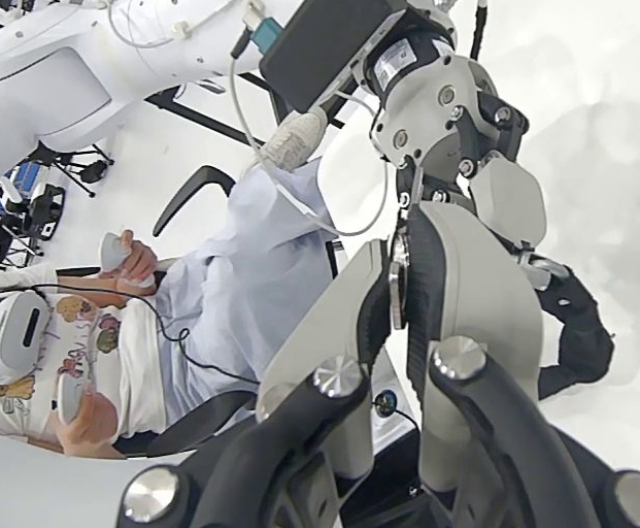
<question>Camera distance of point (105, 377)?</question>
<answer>98 cm</answer>
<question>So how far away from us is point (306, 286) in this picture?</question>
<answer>75 cm</answer>
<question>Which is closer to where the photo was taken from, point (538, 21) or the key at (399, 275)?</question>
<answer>the key at (399, 275)</answer>
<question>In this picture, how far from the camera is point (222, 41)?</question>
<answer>38 cm</answer>
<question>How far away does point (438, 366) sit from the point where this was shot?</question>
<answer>8 cm</answer>
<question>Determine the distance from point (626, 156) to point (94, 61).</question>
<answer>45 cm</answer>
